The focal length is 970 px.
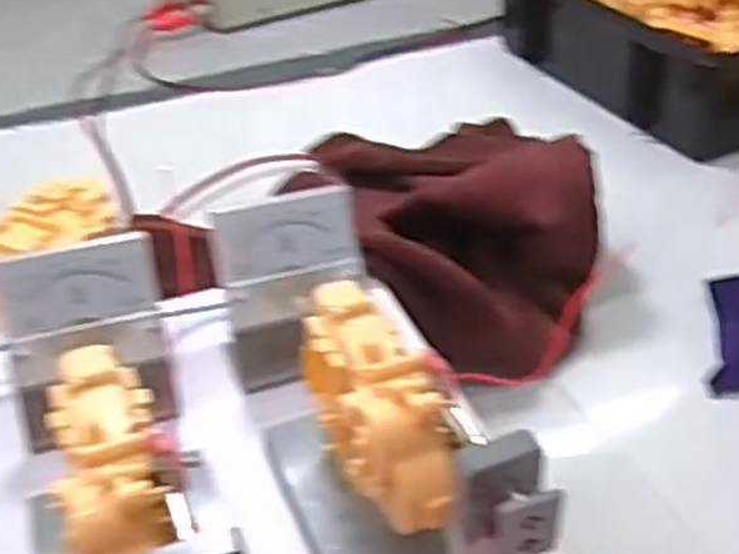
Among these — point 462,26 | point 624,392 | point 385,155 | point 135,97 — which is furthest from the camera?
point 462,26

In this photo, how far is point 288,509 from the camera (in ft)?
1.260

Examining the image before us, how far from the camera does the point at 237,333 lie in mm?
430

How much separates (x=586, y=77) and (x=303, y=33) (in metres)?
0.293

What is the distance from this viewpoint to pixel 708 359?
0.549 m

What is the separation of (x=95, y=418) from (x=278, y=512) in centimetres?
9.5

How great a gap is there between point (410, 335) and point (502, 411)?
0.080m

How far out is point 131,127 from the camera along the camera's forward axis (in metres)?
0.796

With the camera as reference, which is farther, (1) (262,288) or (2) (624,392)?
(2) (624,392)

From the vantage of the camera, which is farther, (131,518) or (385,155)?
(385,155)

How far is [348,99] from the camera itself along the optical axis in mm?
830

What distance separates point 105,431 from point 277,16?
740mm

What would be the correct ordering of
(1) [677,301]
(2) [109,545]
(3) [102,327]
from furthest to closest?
(1) [677,301] → (3) [102,327] → (2) [109,545]

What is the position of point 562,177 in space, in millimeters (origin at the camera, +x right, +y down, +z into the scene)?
(111, -57, 550)

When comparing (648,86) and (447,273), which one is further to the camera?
(648,86)

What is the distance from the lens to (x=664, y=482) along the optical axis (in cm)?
48.3

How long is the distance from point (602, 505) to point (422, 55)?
53.3cm

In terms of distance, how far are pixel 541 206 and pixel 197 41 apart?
505mm

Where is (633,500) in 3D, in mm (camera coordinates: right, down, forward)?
(130, 110, 474)

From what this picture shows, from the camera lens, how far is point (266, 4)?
965mm

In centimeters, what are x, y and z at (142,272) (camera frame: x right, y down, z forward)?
(-9.6, -0.2, 41.2)

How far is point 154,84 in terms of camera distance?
867 millimetres

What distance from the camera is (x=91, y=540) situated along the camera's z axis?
28.3 centimetres
